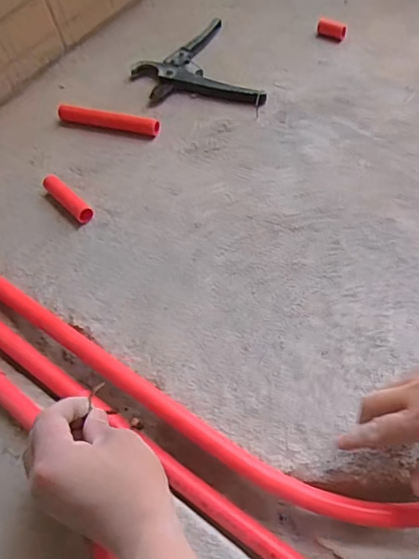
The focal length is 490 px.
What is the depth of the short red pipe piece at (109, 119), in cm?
64.3
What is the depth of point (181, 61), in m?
0.668
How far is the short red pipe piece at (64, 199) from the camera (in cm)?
58.5
